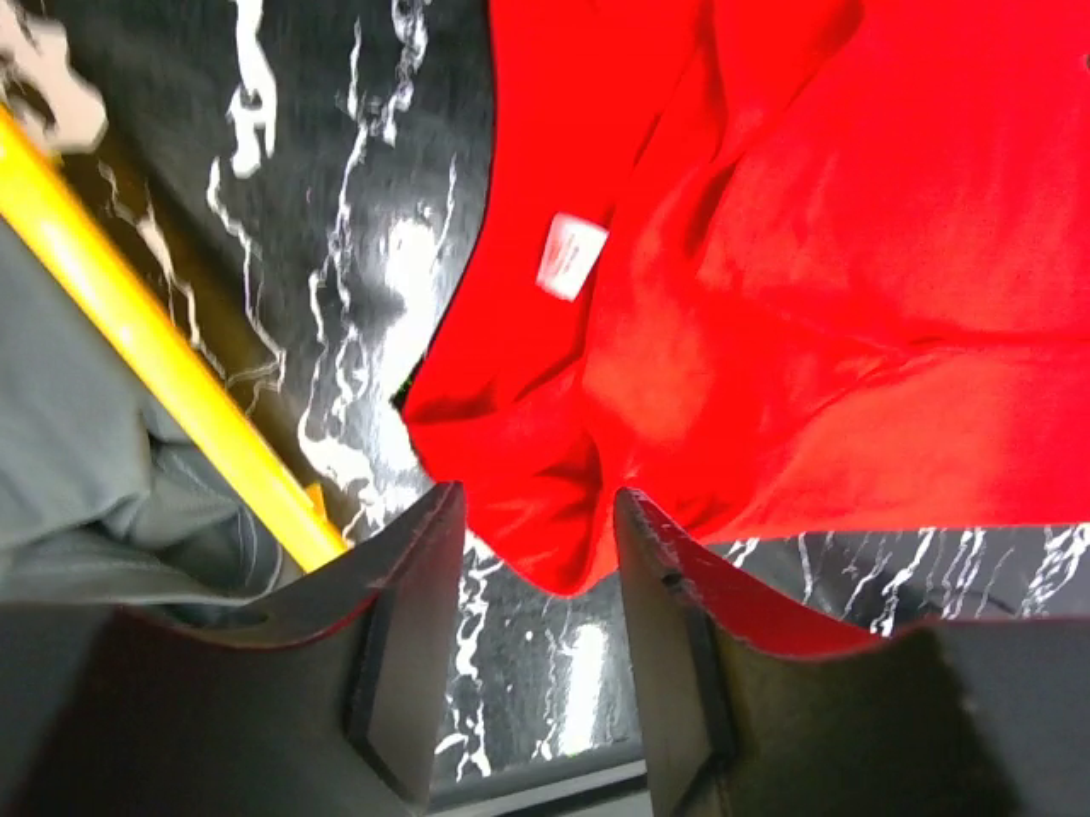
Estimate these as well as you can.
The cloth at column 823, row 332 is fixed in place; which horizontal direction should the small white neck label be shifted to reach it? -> right
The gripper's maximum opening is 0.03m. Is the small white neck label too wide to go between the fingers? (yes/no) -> no
